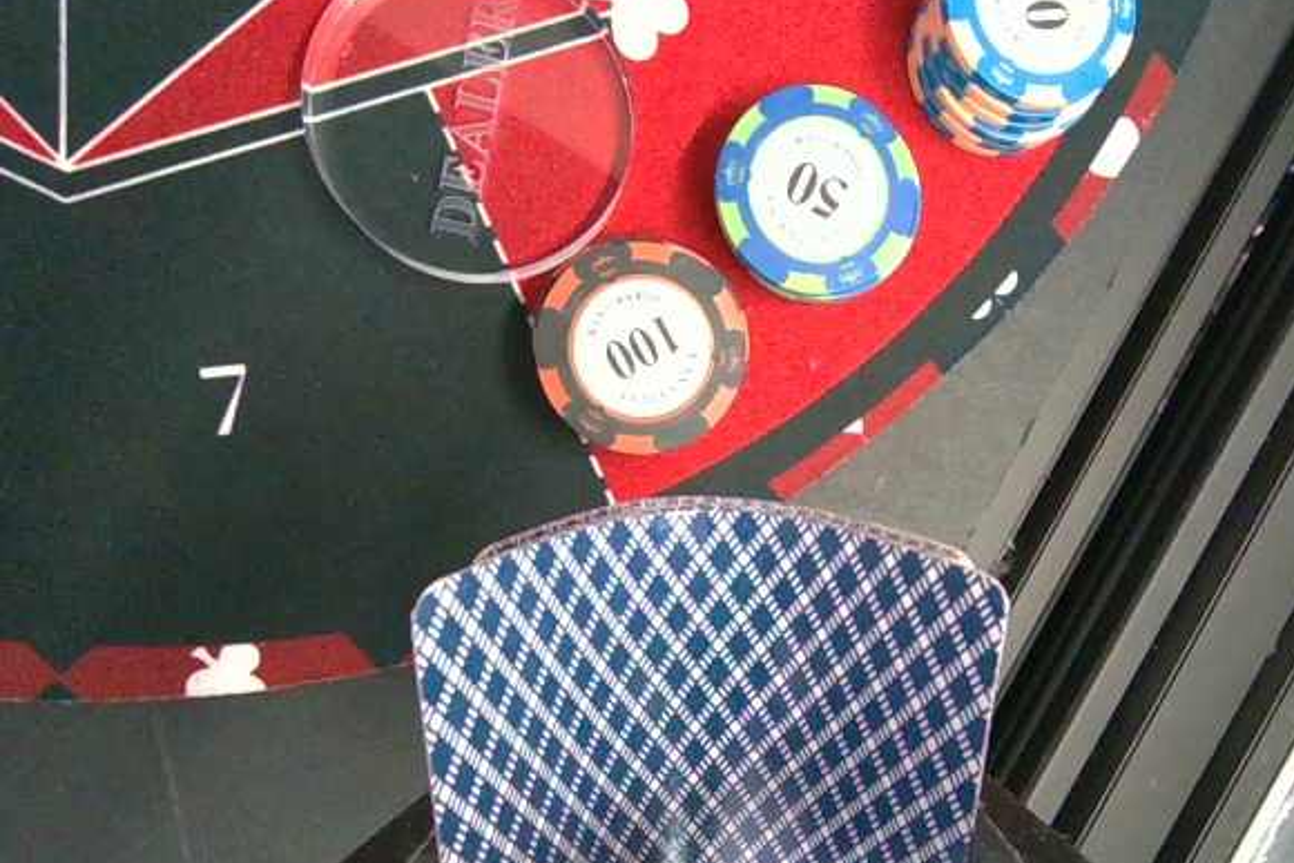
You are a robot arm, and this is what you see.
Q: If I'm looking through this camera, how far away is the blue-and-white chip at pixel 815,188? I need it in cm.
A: 16.8 cm.
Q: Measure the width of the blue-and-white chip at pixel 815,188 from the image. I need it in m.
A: 0.041 m.
